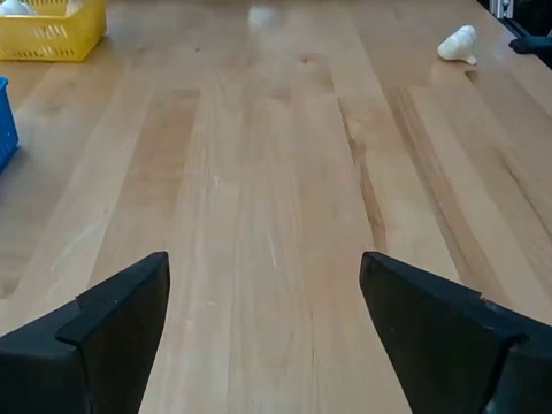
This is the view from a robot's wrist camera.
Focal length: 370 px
Question: need to line up on the garlic bulb at (457,46), how much each way
Answer in a sentence.
Answer: To line the gripper up with the garlic bulb at (457,46), it should move 234 mm to the right and 87 mm up.

Question: After a 170 mm push forward along its pointing axis, is the end effector still shy of the garlic bulb at (457,46)?
Answer: yes

